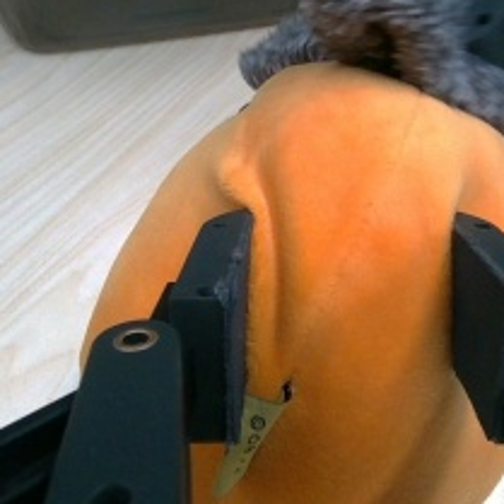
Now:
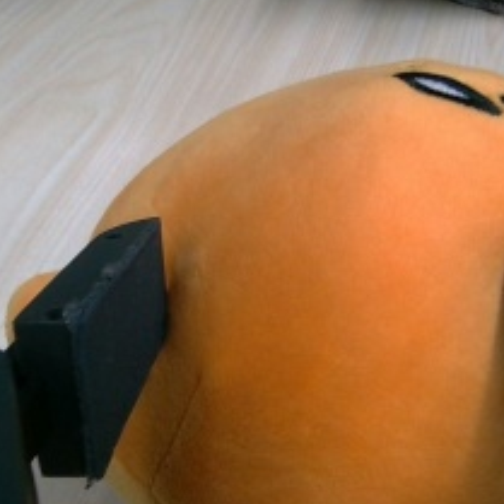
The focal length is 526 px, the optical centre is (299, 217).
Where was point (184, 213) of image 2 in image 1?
moved
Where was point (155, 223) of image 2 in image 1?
on the gripper
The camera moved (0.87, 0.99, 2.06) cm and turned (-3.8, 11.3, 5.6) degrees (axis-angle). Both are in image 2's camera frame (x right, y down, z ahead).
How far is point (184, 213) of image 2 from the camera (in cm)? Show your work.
Match in image 1: it moved, so can't triangulate
Estimated depth: about 9.9 cm
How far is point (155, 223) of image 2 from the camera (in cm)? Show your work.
Match in image 1: it moves with the camera, so can't triangulate
Estimated depth: about 9.2 cm
